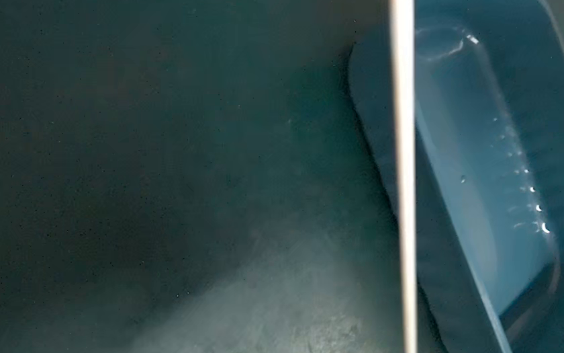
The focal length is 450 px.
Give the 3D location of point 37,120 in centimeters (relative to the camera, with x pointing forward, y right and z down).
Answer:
(21.1, -9.1, -2.2)

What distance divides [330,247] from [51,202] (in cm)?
12.3

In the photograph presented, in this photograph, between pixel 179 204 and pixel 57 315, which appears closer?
pixel 57 315

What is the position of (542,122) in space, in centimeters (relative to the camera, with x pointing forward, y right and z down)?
(30.0, 19.3, -3.7)

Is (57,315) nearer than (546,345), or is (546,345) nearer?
(57,315)

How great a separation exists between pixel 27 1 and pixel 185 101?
0.068 metres

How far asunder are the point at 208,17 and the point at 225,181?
0.258ft

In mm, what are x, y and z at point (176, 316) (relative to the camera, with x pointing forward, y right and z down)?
(220, -41, 55)

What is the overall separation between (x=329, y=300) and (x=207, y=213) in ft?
0.248

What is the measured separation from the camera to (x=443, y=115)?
29.8cm

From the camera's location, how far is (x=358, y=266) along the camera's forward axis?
0.257 m

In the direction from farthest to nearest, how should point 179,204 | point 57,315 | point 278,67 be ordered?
1. point 278,67
2. point 179,204
3. point 57,315

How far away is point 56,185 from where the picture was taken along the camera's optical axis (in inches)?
8.27

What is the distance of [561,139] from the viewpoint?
292 mm

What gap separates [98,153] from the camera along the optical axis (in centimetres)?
21.7

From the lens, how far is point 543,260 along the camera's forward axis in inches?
12.35

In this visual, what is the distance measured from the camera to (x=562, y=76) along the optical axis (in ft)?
0.915

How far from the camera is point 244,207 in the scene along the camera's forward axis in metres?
0.237

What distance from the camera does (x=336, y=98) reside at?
0.874ft

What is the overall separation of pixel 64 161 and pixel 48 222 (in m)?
0.023

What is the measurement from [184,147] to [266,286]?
73 mm

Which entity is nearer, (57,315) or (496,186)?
(57,315)

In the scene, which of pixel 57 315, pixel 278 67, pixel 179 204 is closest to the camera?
pixel 57 315
